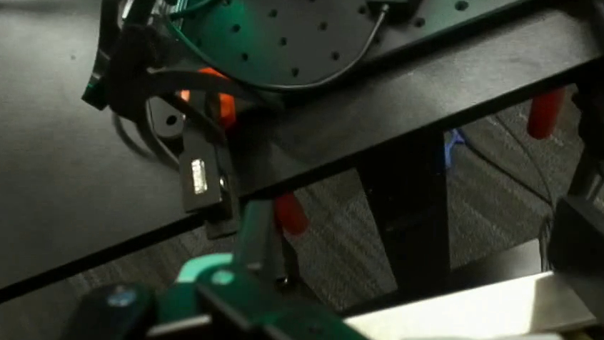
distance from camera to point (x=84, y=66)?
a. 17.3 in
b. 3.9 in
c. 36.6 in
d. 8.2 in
a.
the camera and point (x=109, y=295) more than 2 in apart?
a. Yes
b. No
a.
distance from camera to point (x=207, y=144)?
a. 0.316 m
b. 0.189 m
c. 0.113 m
a.
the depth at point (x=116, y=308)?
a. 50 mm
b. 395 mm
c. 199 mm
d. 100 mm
d.
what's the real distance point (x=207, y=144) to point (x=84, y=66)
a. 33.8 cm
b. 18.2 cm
b.
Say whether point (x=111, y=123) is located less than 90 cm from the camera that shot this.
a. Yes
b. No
a.
